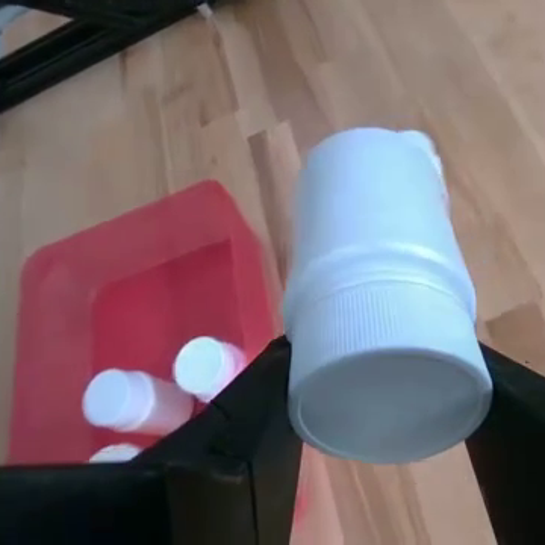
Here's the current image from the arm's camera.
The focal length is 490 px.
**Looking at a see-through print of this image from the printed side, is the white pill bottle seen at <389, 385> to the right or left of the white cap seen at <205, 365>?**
right

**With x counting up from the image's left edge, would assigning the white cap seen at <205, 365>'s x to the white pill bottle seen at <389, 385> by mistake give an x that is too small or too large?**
too small

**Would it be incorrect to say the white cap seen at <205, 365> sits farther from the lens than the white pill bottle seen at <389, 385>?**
no

